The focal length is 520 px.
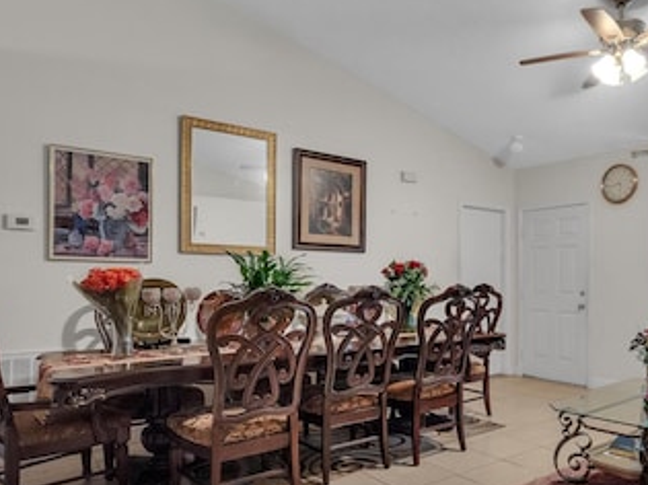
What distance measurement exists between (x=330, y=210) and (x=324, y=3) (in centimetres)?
168

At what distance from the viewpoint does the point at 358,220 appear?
16.4ft

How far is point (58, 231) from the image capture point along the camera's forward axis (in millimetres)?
3916

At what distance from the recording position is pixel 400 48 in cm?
443

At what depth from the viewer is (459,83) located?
4.65 metres

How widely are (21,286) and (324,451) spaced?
2.24 metres

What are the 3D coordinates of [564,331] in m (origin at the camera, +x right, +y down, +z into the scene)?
(2.70, 1.00, 5.33)

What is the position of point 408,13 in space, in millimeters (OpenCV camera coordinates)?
(673, -1697, 3959)

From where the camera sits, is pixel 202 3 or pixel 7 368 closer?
pixel 7 368

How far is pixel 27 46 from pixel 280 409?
9.52ft

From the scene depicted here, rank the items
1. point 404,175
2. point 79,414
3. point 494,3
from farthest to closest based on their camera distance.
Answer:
1. point 404,175
2. point 494,3
3. point 79,414

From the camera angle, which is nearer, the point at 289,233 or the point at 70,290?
the point at 70,290

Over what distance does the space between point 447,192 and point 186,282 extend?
110 inches

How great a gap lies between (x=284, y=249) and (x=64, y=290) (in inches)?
62.2

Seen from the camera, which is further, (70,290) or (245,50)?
(245,50)

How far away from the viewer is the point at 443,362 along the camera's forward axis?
3.33 m

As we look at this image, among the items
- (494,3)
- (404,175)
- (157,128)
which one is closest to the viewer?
(494,3)

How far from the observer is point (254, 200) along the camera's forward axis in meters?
4.56

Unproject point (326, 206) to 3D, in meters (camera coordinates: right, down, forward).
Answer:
(0.08, -0.31, 4.86)

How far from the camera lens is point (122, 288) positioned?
2.85 metres

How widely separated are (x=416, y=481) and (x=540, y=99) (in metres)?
3.45

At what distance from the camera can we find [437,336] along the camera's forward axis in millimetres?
3357

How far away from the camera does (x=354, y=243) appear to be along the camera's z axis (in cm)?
496
